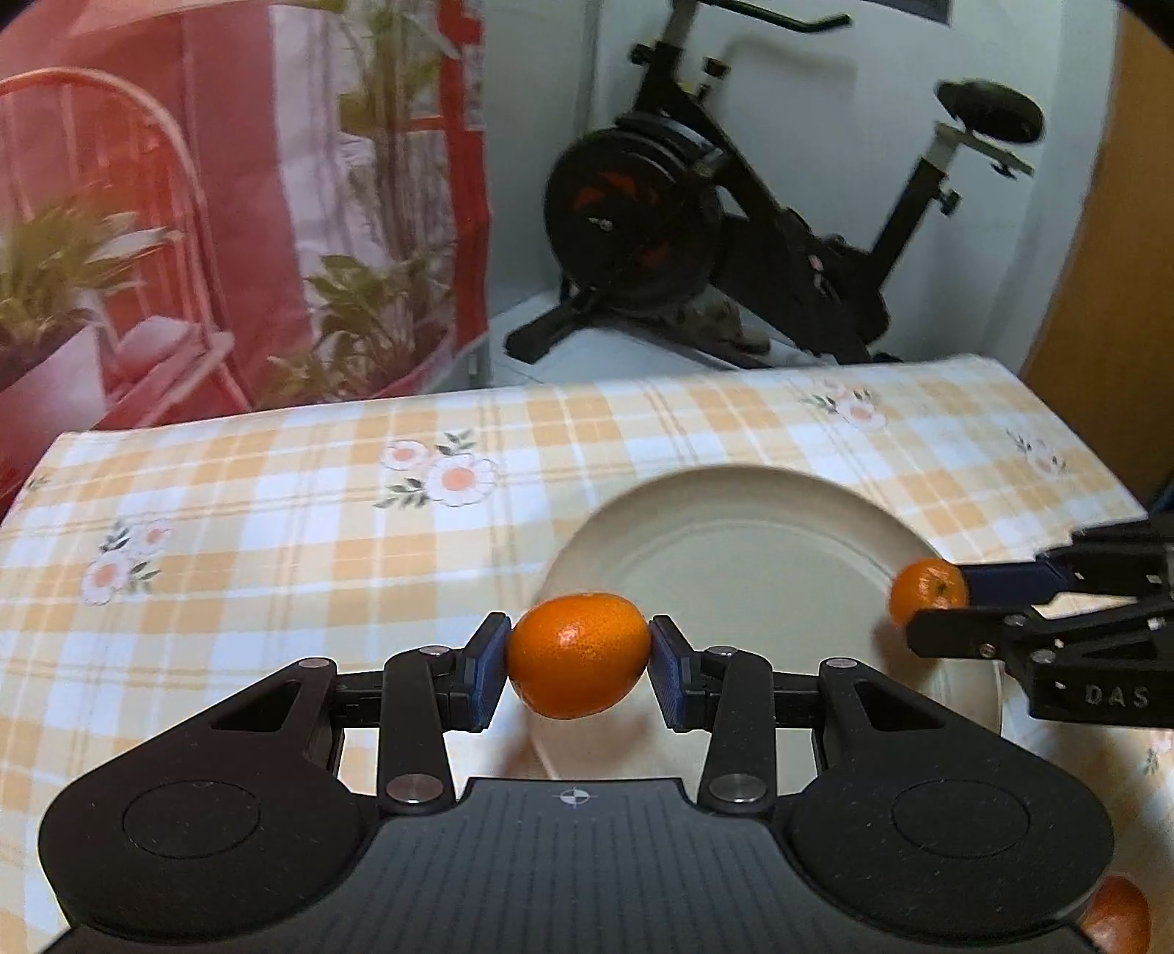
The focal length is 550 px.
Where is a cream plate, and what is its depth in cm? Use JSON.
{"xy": [776, 564], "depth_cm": 23.5}
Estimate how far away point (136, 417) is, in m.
0.39
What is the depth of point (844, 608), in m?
0.22
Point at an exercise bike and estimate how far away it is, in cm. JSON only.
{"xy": [642, 233], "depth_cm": 111.8}
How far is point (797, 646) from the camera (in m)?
0.21
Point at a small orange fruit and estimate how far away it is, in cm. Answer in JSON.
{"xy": [577, 654], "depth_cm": 12.8}
